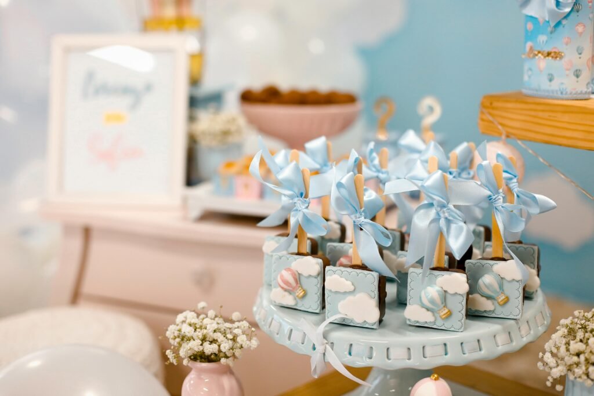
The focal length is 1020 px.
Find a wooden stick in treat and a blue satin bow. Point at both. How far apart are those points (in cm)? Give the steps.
Wooden stick in treat: at (440, 239), depth ~ 87.6 cm
Blue satin bow: at (502, 212), depth ~ 87.9 cm
Offset in the image plane ~ 5.9 cm
Depth offset = 87.9 - 87.6 = 0.3 cm
Distance = sqrt(offset in the image plane**2 + depth offset**2) = sqrt(5.9**2 + 0.3**2) = 5.9 cm
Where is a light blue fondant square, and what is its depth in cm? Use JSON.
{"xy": [359, 287], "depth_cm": 87.4}
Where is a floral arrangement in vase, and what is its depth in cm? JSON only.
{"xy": [218, 128], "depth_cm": 143.0}
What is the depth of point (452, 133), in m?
1.422
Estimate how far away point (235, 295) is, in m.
1.315
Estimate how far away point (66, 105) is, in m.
1.445
